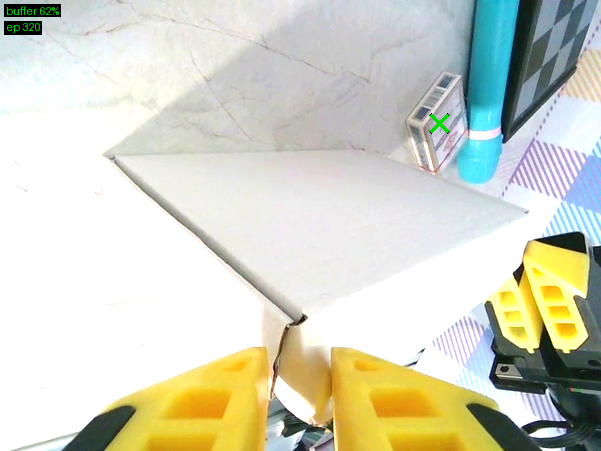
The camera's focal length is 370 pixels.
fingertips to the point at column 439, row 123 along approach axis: 26.7 cm
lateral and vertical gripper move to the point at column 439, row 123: right 12.8 cm / up 1.1 cm
